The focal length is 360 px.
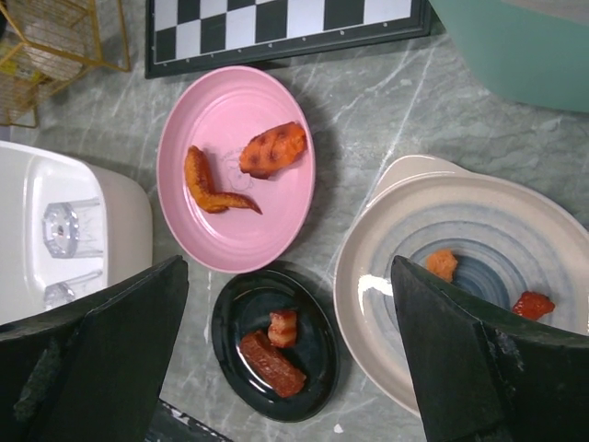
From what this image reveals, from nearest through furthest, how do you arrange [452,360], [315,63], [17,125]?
[452,360] → [315,63] → [17,125]

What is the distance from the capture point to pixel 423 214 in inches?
10.89

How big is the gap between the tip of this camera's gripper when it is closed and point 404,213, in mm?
161

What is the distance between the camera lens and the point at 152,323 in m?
0.113

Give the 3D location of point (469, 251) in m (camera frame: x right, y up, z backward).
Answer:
(0.123, -0.024, -0.262)

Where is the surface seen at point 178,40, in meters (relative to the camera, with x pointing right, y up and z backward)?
(-0.132, 0.191, -0.385)

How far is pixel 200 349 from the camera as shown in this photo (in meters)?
0.427

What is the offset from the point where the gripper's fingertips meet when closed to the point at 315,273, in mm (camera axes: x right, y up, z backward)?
(18, -33, -191)

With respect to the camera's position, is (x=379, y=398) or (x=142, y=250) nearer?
(x=379, y=398)

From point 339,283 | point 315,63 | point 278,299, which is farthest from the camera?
point 278,299

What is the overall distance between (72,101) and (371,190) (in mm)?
484

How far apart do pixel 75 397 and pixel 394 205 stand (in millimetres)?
244

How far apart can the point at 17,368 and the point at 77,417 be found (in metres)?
0.024

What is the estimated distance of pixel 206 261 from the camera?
0.375 m

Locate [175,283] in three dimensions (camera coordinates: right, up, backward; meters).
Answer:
(-0.047, -0.024, -0.134)

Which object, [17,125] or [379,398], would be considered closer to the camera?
[379,398]

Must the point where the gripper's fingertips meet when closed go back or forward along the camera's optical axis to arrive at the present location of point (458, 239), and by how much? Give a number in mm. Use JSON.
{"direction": "forward", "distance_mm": 116}

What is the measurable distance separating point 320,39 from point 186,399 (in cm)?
43.2

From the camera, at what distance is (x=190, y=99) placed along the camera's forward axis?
0.378m

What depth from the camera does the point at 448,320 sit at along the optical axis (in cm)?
9.0

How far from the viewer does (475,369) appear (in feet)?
0.249

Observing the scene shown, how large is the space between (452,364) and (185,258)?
1.256 feet

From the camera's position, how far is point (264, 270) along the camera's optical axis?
1.133 ft

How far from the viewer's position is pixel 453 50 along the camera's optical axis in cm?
26.8

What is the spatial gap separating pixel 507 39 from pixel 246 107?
26.2cm

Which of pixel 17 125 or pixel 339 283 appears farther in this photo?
pixel 17 125

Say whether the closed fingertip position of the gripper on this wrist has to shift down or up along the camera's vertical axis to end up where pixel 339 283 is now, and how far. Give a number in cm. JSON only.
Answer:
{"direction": "down", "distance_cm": 3.5}
